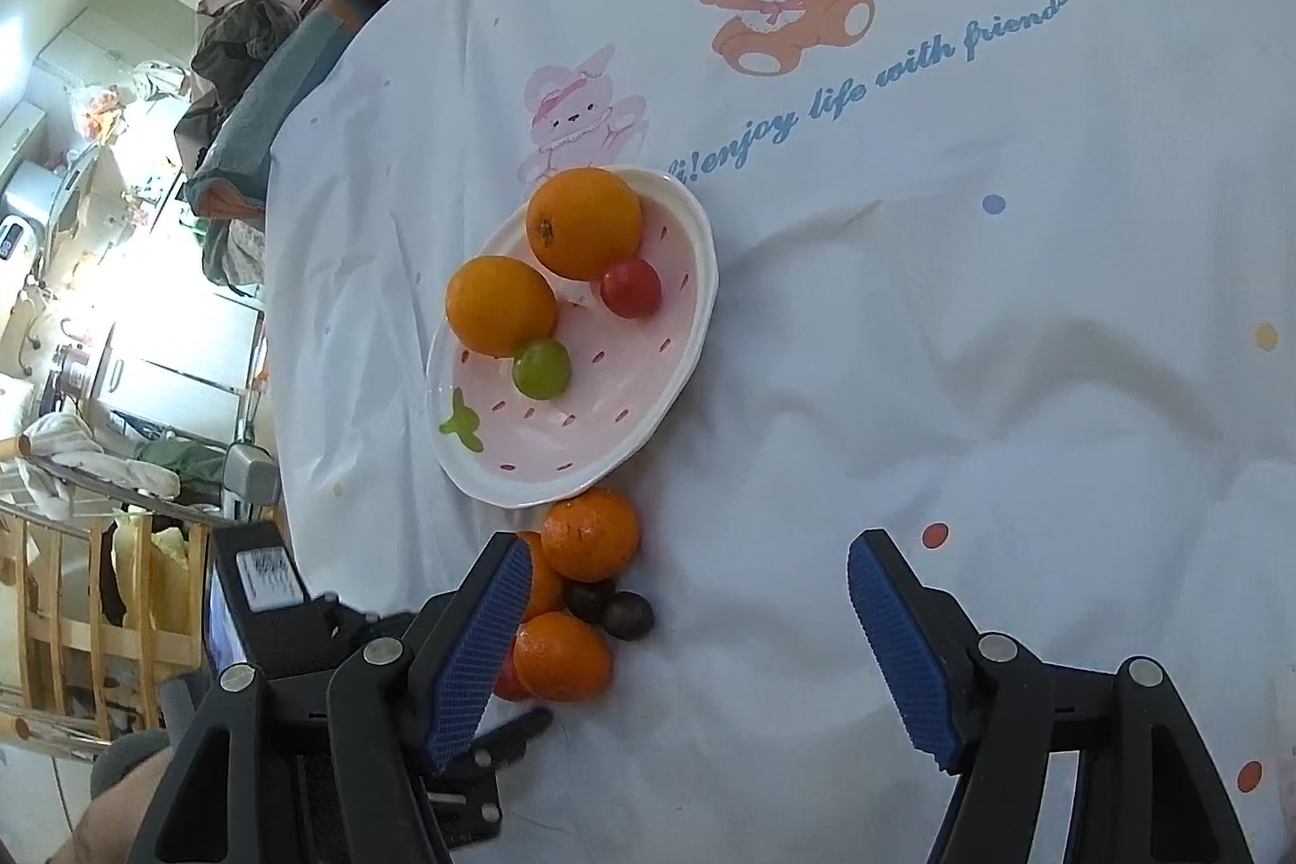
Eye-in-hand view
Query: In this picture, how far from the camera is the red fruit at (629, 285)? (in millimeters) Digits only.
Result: 263
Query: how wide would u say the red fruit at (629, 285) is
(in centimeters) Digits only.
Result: 3
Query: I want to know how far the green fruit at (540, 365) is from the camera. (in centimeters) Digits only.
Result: 28
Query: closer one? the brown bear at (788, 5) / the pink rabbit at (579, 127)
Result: brown bear
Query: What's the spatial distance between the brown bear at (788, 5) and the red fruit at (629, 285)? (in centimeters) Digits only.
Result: 21
